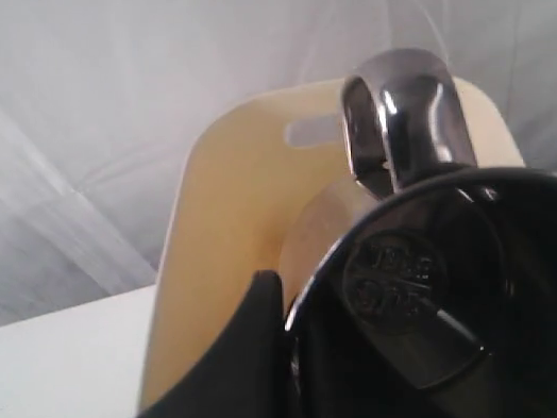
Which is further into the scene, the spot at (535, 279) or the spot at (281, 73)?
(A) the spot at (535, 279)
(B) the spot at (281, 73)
(B) the spot at (281, 73)
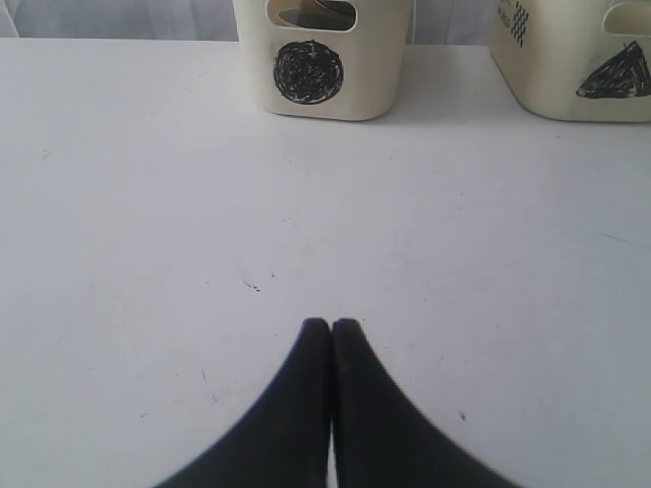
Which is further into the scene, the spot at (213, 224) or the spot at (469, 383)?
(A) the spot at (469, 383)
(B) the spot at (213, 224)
(B) the spot at (213, 224)
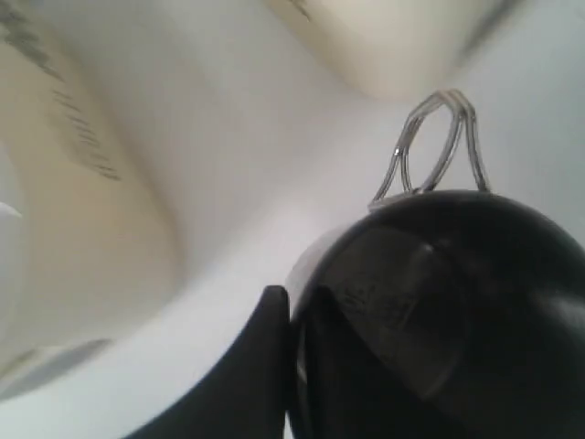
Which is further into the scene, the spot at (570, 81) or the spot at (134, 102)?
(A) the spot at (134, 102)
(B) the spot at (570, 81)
(A) the spot at (134, 102)
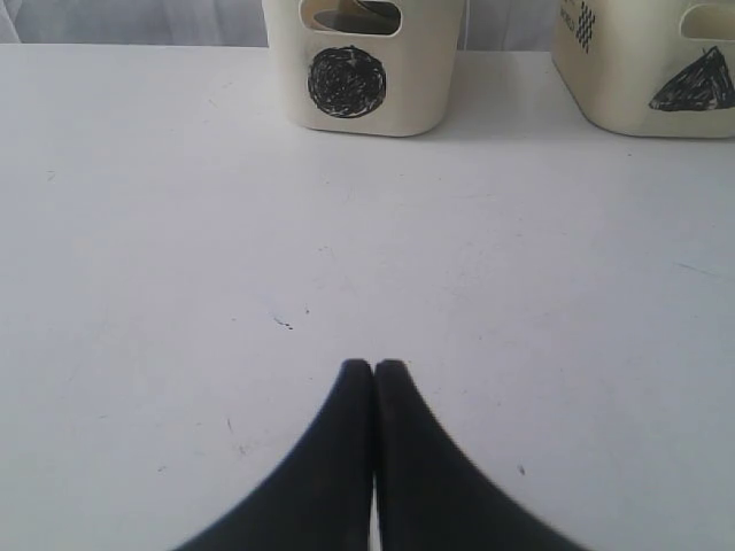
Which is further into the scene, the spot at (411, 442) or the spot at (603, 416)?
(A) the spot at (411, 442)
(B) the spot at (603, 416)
(B) the spot at (603, 416)
